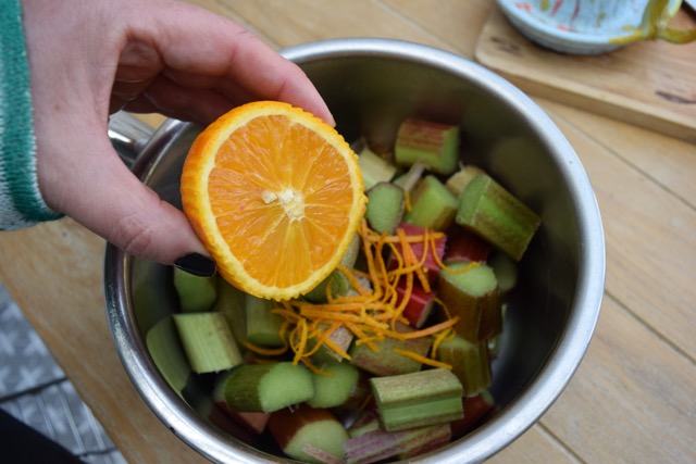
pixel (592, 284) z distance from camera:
38 centimeters
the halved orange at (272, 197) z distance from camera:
38 centimeters
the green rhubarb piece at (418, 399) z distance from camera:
41 centimeters
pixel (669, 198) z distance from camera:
49 centimeters
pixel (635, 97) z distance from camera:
51 centimeters
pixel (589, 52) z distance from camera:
53 centimeters
